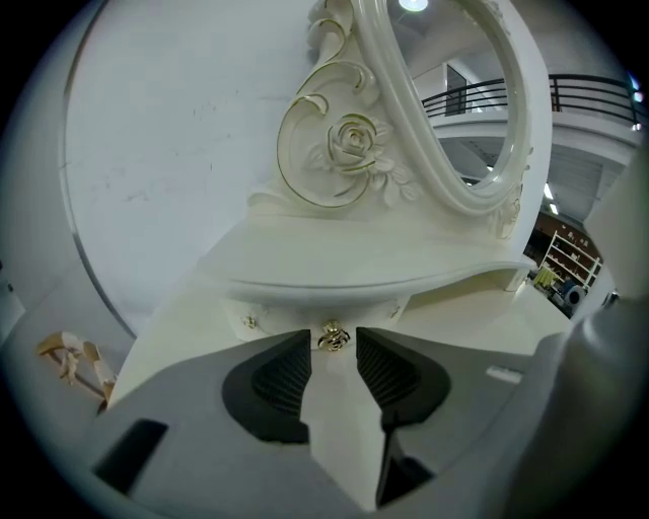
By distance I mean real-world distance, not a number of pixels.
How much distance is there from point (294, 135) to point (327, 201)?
0.277ft

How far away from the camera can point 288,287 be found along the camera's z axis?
0.078 metres

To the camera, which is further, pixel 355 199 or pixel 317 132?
pixel 355 199

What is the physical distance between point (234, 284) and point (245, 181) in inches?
6.92

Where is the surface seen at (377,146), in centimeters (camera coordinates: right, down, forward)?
(6.1, -13.8, 15.8)

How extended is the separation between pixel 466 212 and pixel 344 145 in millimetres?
264

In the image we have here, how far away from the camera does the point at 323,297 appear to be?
0.081 m

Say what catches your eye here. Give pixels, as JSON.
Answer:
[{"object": "small drawer", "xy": [295, 313]}]

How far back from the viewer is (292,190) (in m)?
0.167

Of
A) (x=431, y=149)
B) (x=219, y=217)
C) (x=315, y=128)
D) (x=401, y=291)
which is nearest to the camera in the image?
(x=401, y=291)

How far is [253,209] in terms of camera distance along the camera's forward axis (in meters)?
0.174

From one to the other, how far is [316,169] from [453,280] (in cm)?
18.4

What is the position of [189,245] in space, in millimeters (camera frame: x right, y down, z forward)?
(-240, -23, 211)

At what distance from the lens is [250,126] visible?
15.6 cm

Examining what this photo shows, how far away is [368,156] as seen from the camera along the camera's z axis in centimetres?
15.5

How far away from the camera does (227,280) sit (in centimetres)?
7.5

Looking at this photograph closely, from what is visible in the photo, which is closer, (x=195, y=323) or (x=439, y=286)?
(x=439, y=286)

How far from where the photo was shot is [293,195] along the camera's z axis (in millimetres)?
171
